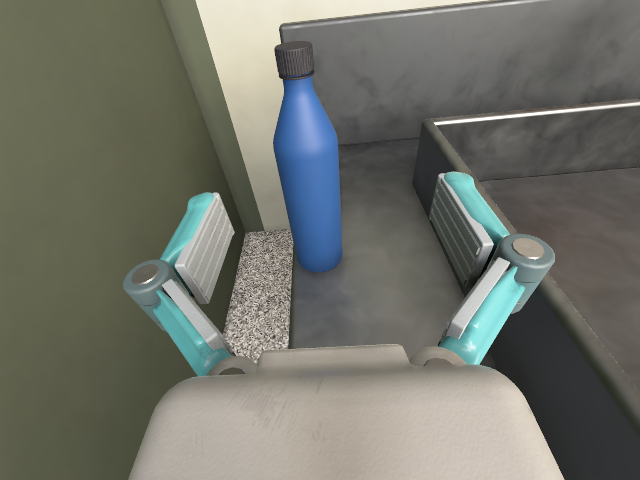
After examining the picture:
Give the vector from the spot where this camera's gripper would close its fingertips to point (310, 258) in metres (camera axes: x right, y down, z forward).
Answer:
(-0.017, 0.043, 0.268)

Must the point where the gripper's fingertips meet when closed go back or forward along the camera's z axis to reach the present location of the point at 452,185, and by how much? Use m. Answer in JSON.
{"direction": "back", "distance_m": 0.020}

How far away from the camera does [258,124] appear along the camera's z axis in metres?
1.323

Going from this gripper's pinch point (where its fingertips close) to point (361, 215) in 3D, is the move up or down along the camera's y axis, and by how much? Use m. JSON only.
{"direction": "up", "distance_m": 0.027}

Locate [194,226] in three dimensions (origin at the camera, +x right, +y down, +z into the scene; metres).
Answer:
(-0.049, -0.005, 0.112)

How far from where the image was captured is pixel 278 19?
1055 millimetres

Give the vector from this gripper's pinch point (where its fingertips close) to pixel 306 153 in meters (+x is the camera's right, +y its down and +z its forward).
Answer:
(-0.017, -0.070, 0.155)

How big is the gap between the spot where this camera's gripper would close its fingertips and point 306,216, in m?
0.214

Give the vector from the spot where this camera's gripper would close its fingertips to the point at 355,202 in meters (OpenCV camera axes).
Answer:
(0.063, -0.053, 0.404)

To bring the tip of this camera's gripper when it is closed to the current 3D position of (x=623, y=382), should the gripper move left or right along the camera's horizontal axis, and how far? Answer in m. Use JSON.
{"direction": "right", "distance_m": 0.185}

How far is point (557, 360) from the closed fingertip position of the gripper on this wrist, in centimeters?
22.6

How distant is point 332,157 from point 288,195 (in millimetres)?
69

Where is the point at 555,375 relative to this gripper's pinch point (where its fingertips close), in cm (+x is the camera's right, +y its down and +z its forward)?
(18.0, 12.3, 8.8)

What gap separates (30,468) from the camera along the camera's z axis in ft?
1.552

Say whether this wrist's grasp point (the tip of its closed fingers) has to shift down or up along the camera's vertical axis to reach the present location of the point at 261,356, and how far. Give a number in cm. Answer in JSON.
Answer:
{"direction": "down", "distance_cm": 4.3}

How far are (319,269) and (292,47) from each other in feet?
0.888

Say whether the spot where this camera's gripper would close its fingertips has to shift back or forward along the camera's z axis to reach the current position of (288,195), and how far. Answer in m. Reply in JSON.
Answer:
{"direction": "forward", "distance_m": 0.203}

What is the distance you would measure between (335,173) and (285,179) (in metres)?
0.057

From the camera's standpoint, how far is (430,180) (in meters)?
0.456

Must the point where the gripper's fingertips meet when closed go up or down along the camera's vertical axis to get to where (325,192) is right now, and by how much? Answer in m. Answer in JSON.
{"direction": "up", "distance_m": 0.037}
